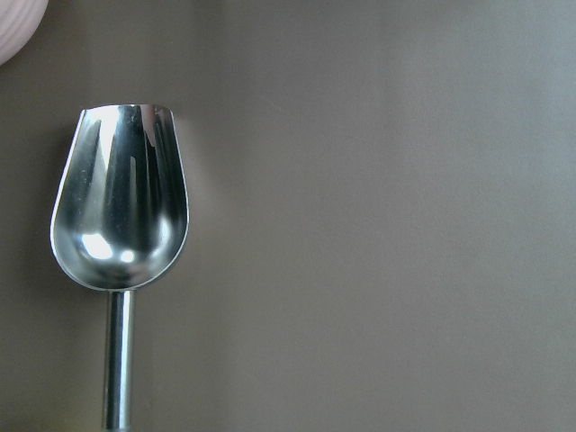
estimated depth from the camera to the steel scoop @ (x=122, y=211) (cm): 31.4
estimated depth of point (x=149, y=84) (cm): 33.4
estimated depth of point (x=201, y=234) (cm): 33.4
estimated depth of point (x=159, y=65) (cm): 33.5
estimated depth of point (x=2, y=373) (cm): 32.8
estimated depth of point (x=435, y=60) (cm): 33.8
